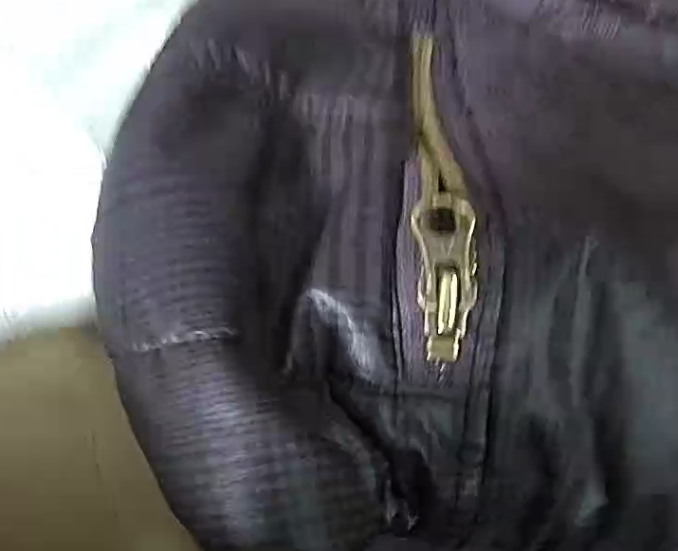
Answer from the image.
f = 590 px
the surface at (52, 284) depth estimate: 5.0 inches
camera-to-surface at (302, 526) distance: 3.1 inches
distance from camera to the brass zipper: 4.1 inches
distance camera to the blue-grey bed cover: not visible
